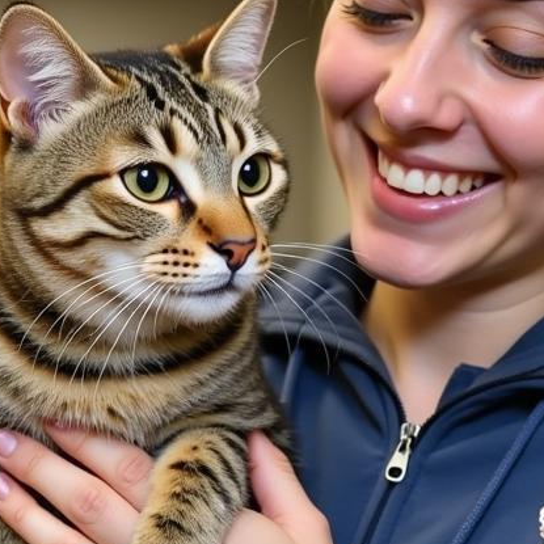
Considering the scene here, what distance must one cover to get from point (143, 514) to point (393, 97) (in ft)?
1.36

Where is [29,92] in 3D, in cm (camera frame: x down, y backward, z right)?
(-18, -118, -24)

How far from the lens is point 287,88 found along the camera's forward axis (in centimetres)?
804

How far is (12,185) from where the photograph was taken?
118cm

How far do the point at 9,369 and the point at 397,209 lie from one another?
411 millimetres

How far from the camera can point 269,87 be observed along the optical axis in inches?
311

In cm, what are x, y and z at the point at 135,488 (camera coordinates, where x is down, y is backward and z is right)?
(20, -107, -13)

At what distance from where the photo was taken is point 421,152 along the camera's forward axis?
1.01 m

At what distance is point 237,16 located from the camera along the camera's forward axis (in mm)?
1306

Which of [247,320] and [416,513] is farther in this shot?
[247,320]

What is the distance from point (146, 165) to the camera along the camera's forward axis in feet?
3.78

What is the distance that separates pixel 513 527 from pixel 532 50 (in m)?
0.39

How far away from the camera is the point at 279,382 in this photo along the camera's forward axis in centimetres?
130

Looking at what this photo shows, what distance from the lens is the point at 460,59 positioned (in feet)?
3.21

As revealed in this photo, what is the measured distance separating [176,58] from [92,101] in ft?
0.63

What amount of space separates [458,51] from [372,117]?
105 millimetres

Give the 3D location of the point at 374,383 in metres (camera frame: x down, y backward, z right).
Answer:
(0.11, -1.13, 0.10)

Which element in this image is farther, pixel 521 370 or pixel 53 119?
pixel 53 119

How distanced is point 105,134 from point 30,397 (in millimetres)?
270

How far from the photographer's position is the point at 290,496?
3.32 feet
